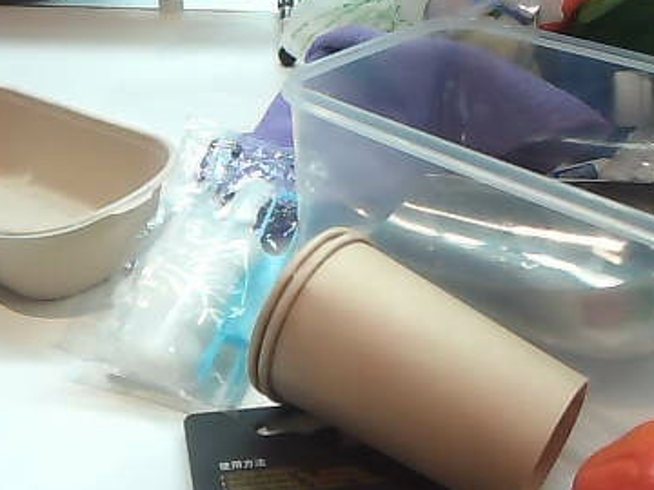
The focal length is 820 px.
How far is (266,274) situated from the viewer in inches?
14.08

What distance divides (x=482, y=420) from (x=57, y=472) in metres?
0.151

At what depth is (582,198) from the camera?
264 mm

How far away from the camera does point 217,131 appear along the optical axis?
43.0 cm

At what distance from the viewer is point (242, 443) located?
304 mm

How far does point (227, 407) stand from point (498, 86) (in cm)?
21.7

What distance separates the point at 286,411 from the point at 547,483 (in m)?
0.098

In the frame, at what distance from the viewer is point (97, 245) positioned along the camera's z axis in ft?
1.200

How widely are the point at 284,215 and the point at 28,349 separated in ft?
0.427

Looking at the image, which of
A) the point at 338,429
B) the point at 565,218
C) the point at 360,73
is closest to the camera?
the point at 565,218

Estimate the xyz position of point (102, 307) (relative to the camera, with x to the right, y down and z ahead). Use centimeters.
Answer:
(-10.4, 2.9, 37.8)

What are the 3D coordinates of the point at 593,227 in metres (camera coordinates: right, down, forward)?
(0.086, -0.006, 0.272)

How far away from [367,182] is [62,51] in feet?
1.403

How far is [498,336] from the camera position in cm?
27.9

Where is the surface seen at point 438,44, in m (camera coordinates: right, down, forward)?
(0.057, -0.103, 0.422)

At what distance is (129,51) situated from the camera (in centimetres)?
67.1

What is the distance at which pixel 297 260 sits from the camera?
28.5 centimetres

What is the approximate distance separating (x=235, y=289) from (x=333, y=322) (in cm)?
7.4

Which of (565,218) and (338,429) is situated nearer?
(565,218)

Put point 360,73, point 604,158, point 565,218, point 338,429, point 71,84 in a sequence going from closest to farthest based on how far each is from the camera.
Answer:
point 565,218 < point 338,429 < point 360,73 < point 604,158 < point 71,84

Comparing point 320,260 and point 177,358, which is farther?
point 177,358

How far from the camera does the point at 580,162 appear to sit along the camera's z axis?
17.17 inches

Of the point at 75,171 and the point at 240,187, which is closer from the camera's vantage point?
the point at 240,187
